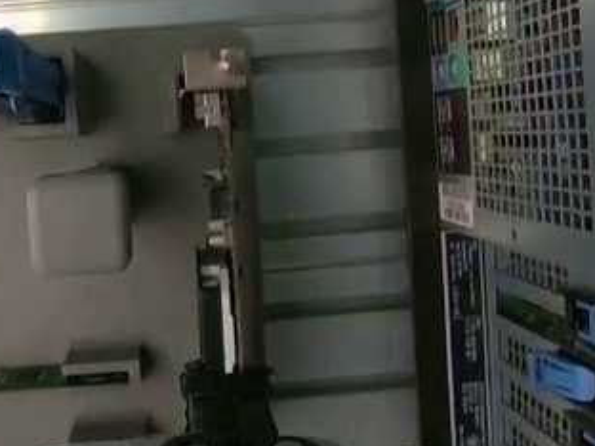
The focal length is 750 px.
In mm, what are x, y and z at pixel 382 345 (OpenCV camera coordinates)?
(40, 60, 382)

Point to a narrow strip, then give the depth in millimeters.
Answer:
(220,248), 292 millimeters

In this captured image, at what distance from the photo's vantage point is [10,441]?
351 millimetres

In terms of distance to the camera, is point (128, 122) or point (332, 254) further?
point (332, 254)

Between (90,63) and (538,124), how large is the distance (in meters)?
0.197

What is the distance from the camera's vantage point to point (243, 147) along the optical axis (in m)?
0.354

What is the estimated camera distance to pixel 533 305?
12.89 inches

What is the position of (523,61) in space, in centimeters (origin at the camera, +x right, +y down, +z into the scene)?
(7.7, -5.6, 26.9)

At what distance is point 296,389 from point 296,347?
2.1 centimetres

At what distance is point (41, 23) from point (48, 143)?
58mm

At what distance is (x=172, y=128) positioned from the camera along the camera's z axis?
0.315 m

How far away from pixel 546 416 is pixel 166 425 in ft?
0.551

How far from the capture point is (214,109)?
0.896 feet

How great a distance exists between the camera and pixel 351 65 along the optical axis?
364mm

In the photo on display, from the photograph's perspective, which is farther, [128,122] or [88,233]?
[128,122]

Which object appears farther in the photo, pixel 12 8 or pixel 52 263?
pixel 12 8

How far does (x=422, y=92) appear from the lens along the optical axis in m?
0.354

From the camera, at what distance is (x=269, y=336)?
0.375 meters
